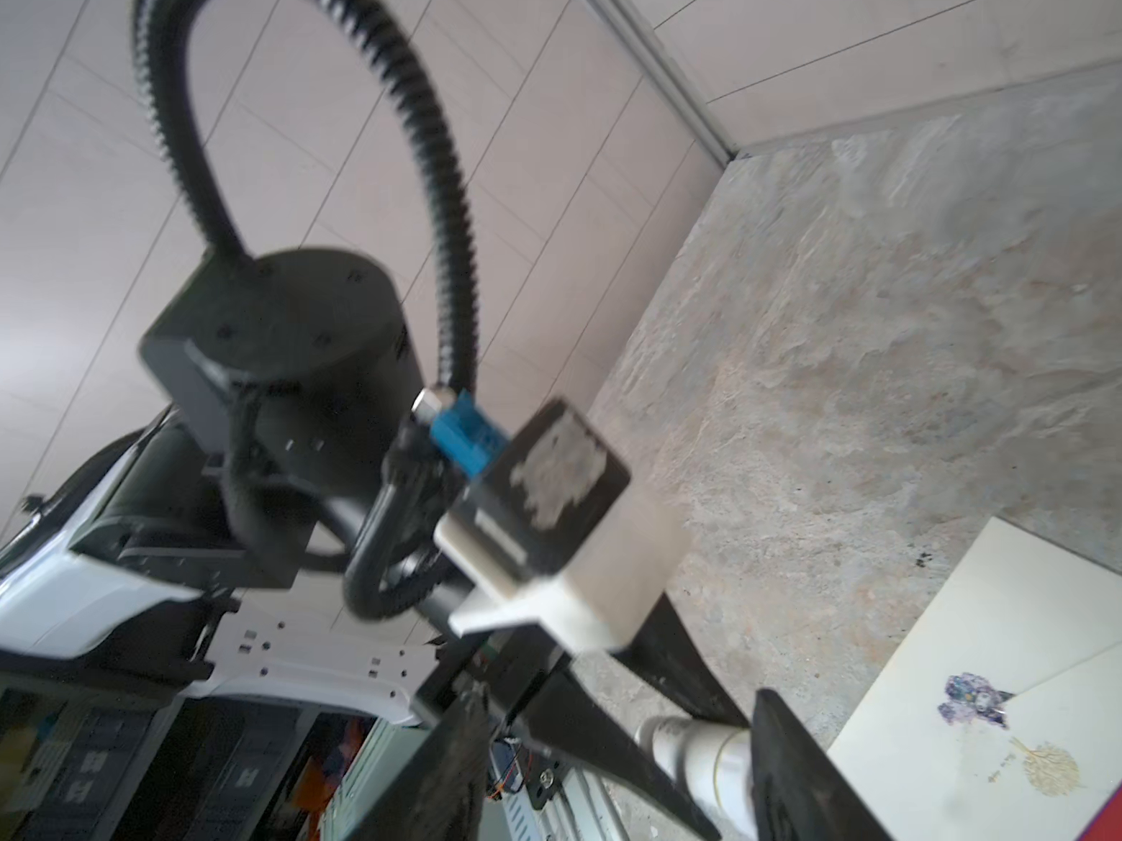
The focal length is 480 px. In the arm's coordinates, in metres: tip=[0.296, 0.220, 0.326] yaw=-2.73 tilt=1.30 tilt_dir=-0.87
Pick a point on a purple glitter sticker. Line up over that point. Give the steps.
Purple glitter sticker: at (974, 701)
Where the gripper would land: (1010, 823)
Offset right in the image ≈ 0.007 m (measured parallel to the ground, though from here the point appears left of the landing spot)
Offset up in the image ≈ 0.056 m
Image right, in the arm's axes = (cos(yaw), sin(yaw)) = (cos(-2.73), sin(-2.73)) = (-0.916, -0.400)
Image up, in the arm's axes = (-sin(yaw), cos(yaw)) = (0.400, -0.916)
Move = offset right × image right + offset up × image up = 0.007 × (-0.916, -0.400) + 0.056 × (0.400, -0.916) = (0.016, -0.054) m
New position = tip + move = (0.296, 0.220) + (0.016, -0.054) = (0.312, 0.166) m
Distance to move = √(0.016² + (-0.054)²) = 0.056 m
Lined up before moving (within 0.02 m)? 0.056 ≥ 0.02, so no
